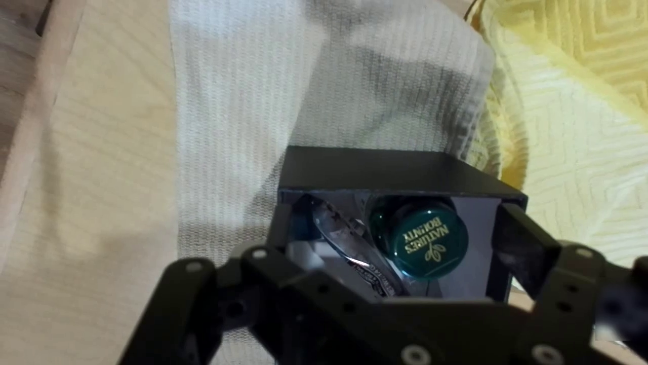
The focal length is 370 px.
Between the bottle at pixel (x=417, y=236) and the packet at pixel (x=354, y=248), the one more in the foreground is the bottle.
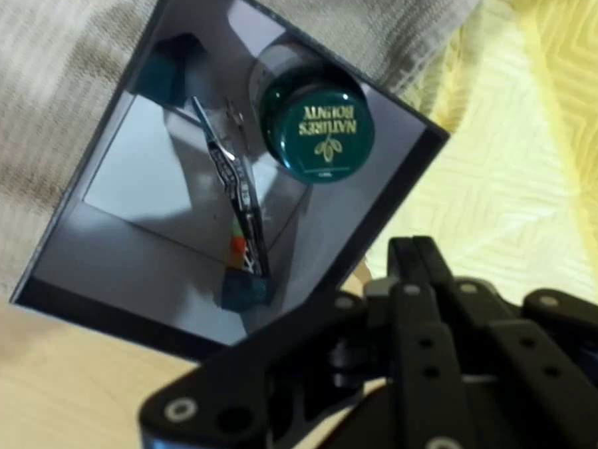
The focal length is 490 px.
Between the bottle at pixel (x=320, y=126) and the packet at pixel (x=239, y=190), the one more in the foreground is the bottle.
